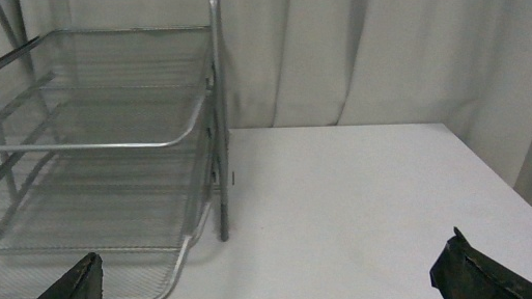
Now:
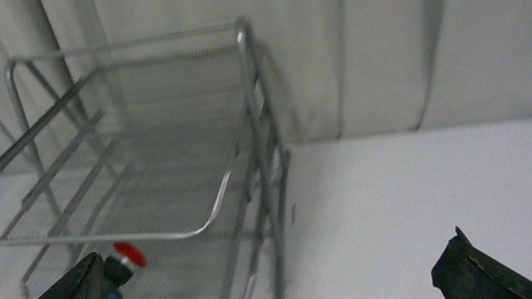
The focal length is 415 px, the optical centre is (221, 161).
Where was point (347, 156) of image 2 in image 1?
[276, 139]
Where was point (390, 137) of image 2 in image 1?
[314, 128]
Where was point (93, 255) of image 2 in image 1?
on the gripper
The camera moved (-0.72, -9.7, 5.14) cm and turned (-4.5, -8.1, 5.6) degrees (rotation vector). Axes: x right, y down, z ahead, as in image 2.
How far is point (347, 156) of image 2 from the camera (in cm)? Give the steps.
Match in image 1: (276, 139)
Lens distortion: small
With the camera's turn undone = (276, 139) rotated by (4.5, 8.1, -5.6) degrees = (334, 97)
Disparity in y = 97 - 156 = -59 px
Pixels from centre = 97 - 161 = -64 px
Depth = (focal length · move down - pixels from centre · move ahead) / disparity = (415 · (-9.7) - (-64) · 5.14) / (-59) = (-4025.5 - (-328.96)) / (-59) = -3696.54 / (-59) = 62.7 cm
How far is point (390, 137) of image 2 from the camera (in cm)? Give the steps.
Match in image 1: (314, 128)
Lens distortion: small
With the camera's turn undone = (314, 128) rotated by (4.5, 8.1, -5.6) degrees = (374, 80)
Disparity in y = 80 - 137 = -57 px
Pixels from centre = 80 - 161 = -81 px
Depth = (focal length · move down - pixels from centre · move ahead) / disparity = (415 · (-9.7) - (-81) · 5.14) / (-57) = (-4025.5 - (-416.34)) / (-57) = -3609.16 / (-57) = 63.3 cm
